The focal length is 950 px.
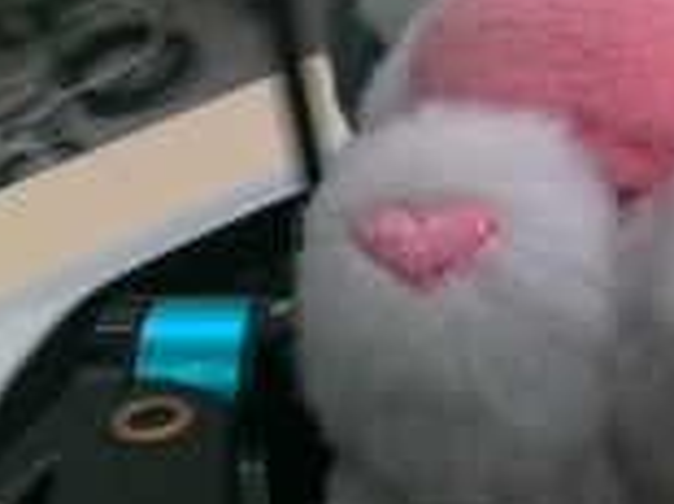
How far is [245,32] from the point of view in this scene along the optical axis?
1615mm

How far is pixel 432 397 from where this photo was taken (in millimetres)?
61

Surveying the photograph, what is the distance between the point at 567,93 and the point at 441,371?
20 mm

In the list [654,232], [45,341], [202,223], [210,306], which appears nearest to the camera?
[654,232]

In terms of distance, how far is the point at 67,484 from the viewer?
0.229 ft

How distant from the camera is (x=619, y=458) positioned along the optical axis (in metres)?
0.062

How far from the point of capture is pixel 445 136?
6.3cm

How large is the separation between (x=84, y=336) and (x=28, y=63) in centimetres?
139.9

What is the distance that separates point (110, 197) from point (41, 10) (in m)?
1.359

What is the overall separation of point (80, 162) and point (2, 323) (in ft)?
0.353

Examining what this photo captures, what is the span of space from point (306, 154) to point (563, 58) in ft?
0.895

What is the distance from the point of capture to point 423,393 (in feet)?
0.200

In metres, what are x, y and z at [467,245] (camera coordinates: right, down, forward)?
(0.008, 0.000, 0.060)

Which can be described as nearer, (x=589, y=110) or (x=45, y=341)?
(x=589, y=110)

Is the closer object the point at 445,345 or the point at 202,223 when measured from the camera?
the point at 445,345

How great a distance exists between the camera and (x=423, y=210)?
0.203 ft

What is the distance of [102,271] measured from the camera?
40.2cm

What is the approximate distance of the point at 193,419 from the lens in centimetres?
7.7

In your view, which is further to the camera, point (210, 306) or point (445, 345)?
point (210, 306)

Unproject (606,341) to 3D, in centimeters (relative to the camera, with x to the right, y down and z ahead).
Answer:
(1.7, 0.6, 5.9)

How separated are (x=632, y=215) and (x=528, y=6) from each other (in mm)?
16

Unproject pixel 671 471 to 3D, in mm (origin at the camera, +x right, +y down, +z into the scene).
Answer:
(22, 14, 60)

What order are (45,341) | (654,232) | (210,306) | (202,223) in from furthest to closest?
1. (202,223)
2. (45,341)
3. (210,306)
4. (654,232)
